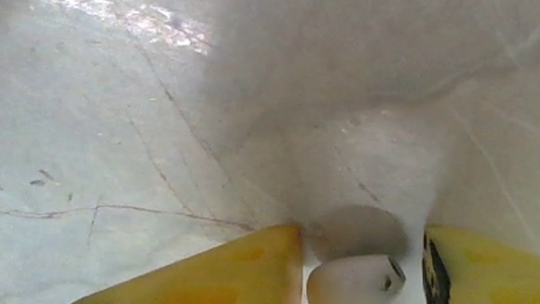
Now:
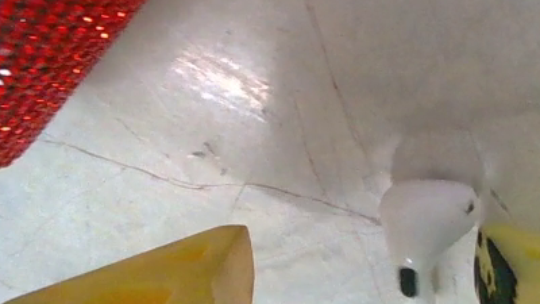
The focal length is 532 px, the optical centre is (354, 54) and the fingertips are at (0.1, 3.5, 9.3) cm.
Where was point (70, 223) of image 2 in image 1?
out of view
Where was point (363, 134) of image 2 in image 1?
[213, 143]
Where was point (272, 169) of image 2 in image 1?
[122, 189]
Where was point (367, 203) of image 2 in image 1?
[233, 210]
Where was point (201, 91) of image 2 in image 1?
[17, 117]
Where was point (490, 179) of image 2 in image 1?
[357, 173]
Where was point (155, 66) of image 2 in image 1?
out of view
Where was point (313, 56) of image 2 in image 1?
[136, 66]
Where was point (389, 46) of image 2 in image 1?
[218, 48]
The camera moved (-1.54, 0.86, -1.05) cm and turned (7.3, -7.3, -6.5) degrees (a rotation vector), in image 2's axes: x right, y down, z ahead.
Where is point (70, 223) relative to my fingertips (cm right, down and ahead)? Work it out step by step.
Match in image 1: out of view, so can't triangulate
Estimated depth ≈ 12.2 cm
Right of the camera = (x - centre x) × depth / focal length = (70 - 354) × 12.2 / 532 = -6.5 cm
Down from the camera = (y - centre y) × depth / focal length = (223 - 54) × 12.2 / 532 = 3.9 cm
From the fingertips = (right, down, depth) - fingertips = (-6.5, 3.9, 12.2) - (0.1, 3.5, 9.3) = (-6.6, 0.4, 2.9) cm
If I closed now, would that point be between the fingertips? no
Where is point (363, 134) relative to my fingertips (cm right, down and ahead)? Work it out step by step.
Match in image 1: (213, 143)
Lens distortion: small
Corrected for the turn = (213, 143) rotated by (-7.3, 7.3, 6.5) degrees = (268, 198)
Shift in x = 268 - 363 = -95 px
Pixels from centre = 268 - 354 = -86 px
Depth = (focal length × move right - pixels from centre × move ahead) / shift = (532 × (-1.54) - (-86) × (-1.05)) / (-95) = (-819.28 - 90.3) / (-95) = -909.58 / (-95) = 9.6 cm
Right of the camera = (x - centre x) × depth / focal length = (363 - 354) × 9.6 / 532 = 0.2 cm
Down from the camera = (y - centre y) × depth / focal length = (134 - 54) × 9.6 / 532 = 1.4 cm
From the fingertips = (right, down, depth) - fingertips = (0.2, 1.4, 9.6) - (0.1, 3.5, 9.3) = (0.1, -2.1, 0.3) cm
If I closed now, would that point be between the fingertips? maybe
